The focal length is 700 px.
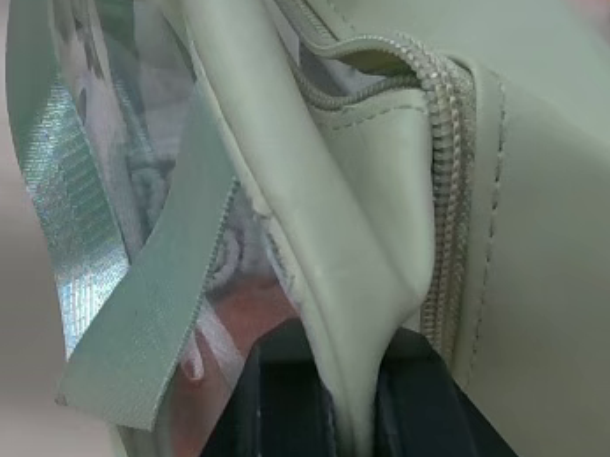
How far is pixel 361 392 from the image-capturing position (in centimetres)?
7.2

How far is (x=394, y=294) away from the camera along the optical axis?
80mm

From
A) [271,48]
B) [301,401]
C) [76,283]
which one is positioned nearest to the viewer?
[301,401]

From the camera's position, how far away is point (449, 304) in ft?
0.327

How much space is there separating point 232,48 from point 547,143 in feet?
0.140

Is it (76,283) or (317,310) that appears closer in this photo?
(317,310)

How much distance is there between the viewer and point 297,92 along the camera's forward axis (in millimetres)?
89

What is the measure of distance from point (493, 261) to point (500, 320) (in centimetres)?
1.0

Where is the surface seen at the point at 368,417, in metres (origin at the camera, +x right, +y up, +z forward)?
(0.007, -0.020, 0.072)

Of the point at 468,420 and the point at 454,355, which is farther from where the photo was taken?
the point at 454,355

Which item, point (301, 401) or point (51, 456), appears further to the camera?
point (51, 456)

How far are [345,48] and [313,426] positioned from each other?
0.059 metres

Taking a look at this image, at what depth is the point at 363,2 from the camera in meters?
0.122

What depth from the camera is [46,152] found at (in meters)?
0.201

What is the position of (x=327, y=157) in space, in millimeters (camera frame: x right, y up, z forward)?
(3, 8, 84)

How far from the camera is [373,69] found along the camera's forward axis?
3.96 inches

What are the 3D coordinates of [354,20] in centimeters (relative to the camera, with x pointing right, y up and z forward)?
(0.8, 3.5, 11.9)

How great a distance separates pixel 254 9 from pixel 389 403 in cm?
5.4

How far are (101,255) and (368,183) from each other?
113mm

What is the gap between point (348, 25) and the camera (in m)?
0.118

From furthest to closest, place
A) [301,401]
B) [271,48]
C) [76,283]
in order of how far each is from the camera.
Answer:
[76,283]
[271,48]
[301,401]

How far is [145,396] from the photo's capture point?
12.5 centimetres
